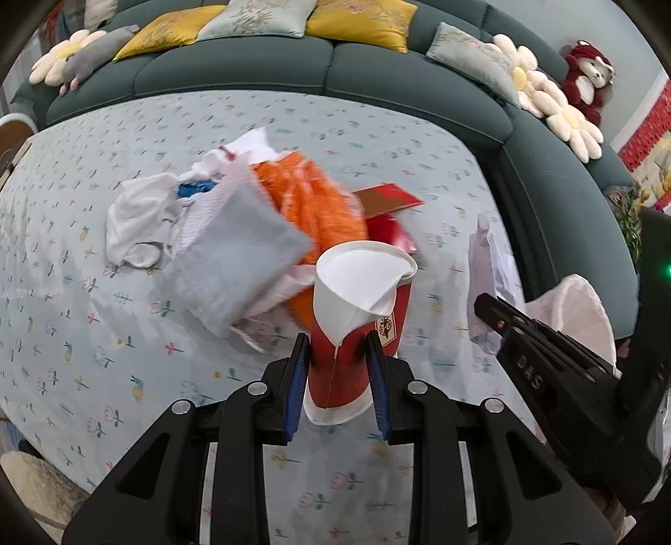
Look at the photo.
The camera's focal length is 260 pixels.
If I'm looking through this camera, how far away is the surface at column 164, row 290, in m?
about 0.184 m
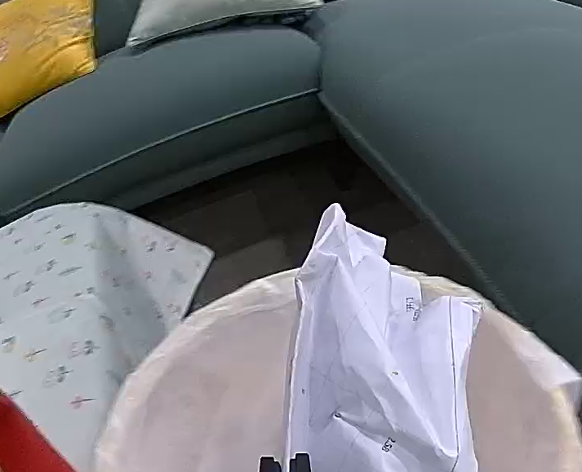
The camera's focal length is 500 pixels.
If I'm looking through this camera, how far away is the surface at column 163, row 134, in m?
about 0.927 m
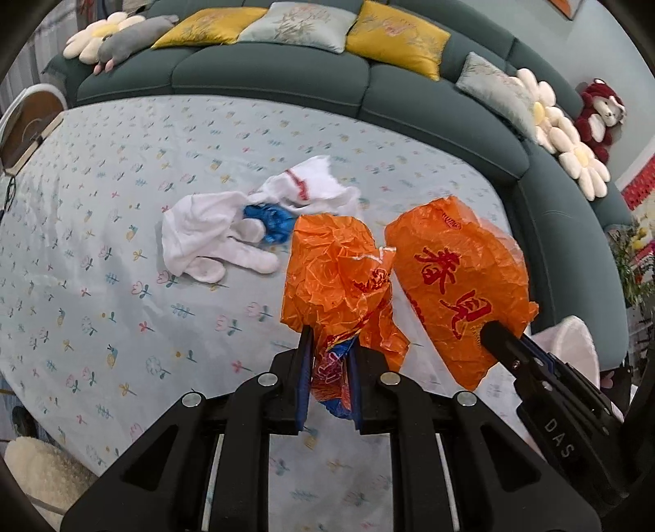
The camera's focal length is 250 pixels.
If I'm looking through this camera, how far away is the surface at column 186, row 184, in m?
about 0.258 m
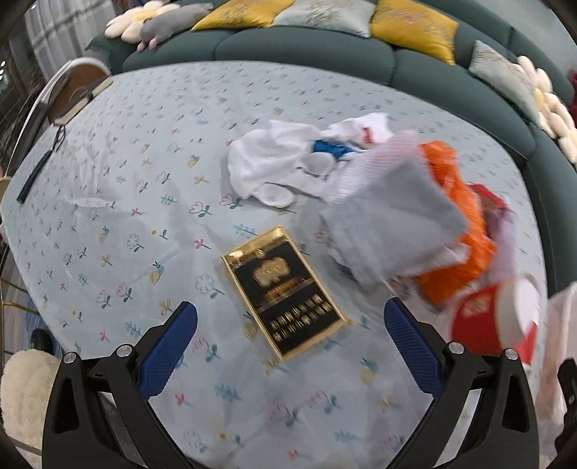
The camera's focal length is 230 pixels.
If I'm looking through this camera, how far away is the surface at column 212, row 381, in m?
about 0.140 m
